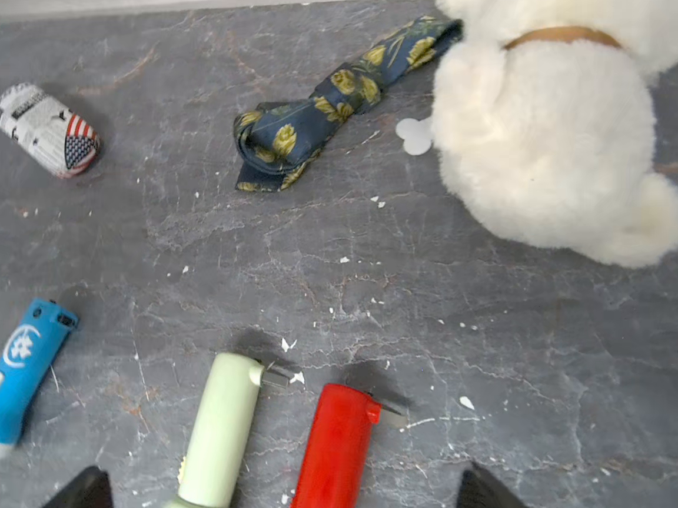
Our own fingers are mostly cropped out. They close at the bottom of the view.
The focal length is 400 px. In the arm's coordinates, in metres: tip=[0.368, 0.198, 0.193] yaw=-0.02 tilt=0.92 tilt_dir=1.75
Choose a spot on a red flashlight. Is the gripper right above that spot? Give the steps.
Red flashlight: pixel (328, 474)
Where the gripper would land: (361, 467)
Error right in the image ≈ -0.018 m
Error up in the image ≈ -0.003 m
Image right, in the arm's axes = (cos(yaw), sin(yaw)) = (cos(-0.02), sin(-0.02)) = (1.000, -0.020)
Image up, in the arm's axes = (-sin(yaw), cos(yaw)) = (0.020, 1.000)
Move = error right × image right + error up × image up = -0.018 × (1.000, -0.020) + (-0.003) × (0.020, 1.000) = (-0.018, -0.003) m
New position = tip + move = (0.368, 0.198) + (-0.018, -0.003) = (0.350, 0.195) m
Length of the move = √((-0.018)² + (-0.003)²) = 0.018 m
Lined up (within 0.02 m)? 0.018 < 0.02, so yes
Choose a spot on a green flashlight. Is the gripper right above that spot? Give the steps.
Green flashlight: pixel (216, 443)
Where the gripper would land: (361, 467)
Error right in the image ≈ -0.088 m
Error up in the image ≈ 0.011 m
Image right, in the arm's axes = (cos(yaw), sin(yaw)) = (cos(-0.02), sin(-0.02)) = (1.000, -0.020)
Image up, in the arm's axes = (-sin(yaw), cos(yaw)) = (0.020, 1.000)
Move = error right × image right + error up × image up = -0.088 × (1.000, -0.020) + 0.011 × (0.020, 1.000) = (-0.088, 0.013) m
New position = tip + move = (0.368, 0.198) + (-0.088, 0.013) = (0.280, 0.211) m
Length of the move = √((-0.088)² + 0.013²) = 0.089 m
Lined up (within 0.02 m)? 0.089 ≥ 0.02, so no
